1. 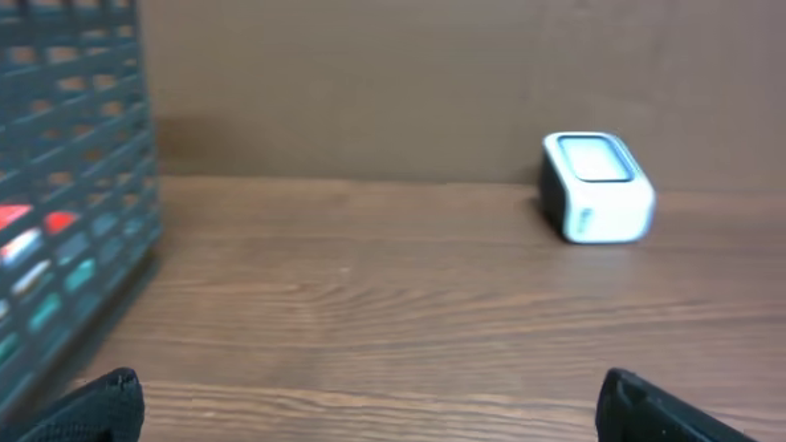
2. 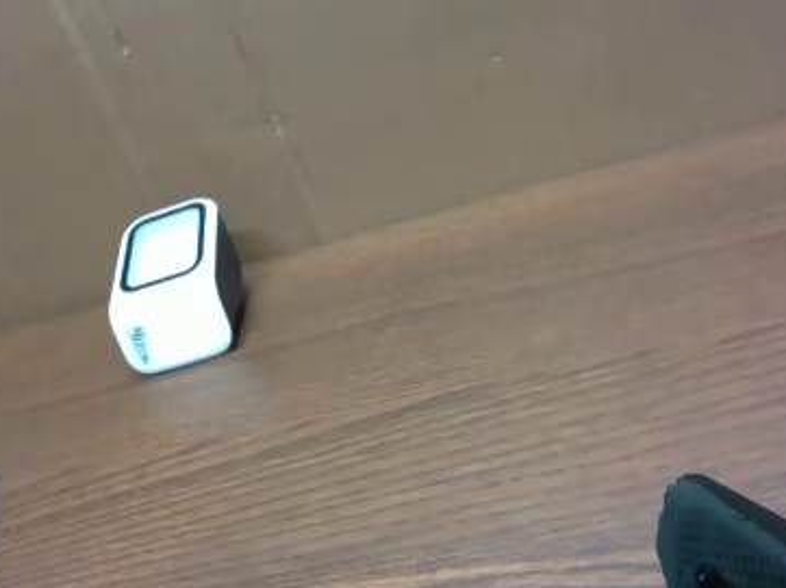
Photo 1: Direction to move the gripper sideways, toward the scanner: right.
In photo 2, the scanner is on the left.
